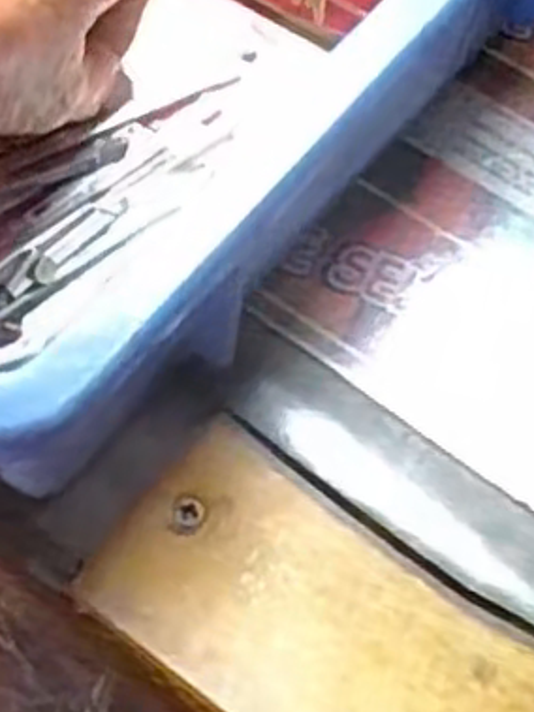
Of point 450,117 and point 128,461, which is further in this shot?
point 450,117

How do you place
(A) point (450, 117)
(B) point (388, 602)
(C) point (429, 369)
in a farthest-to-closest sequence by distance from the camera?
(A) point (450, 117) → (C) point (429, 369) → (B) point (388, 602)

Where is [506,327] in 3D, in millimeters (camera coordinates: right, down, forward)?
(62, -8, 316)

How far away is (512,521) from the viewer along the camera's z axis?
0.29 m

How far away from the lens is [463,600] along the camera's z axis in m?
0.28

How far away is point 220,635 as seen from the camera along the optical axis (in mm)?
269

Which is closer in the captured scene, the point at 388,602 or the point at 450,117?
the point at 388,602

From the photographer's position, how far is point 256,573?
0.908 ft

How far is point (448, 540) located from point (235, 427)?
0.06m

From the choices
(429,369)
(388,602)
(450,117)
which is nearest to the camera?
(388,602)

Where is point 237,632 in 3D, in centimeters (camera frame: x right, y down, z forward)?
(-0.7, 6.1, 27.0)

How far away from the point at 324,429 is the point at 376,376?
0.069 ft

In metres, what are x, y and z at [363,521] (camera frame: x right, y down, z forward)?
(0.022, 0.038, 0.283)

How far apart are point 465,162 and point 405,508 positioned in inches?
4.26

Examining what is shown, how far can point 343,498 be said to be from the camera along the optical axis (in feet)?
0.93

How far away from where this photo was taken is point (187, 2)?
1.157 feet

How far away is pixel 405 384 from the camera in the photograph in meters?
0.30

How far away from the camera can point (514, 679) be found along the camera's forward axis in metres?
0.27

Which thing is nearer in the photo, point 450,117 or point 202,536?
point 202,536

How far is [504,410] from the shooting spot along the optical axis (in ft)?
1.00

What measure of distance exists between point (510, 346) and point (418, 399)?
0.03m

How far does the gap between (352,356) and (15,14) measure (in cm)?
12.2

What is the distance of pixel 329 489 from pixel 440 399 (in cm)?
3.9
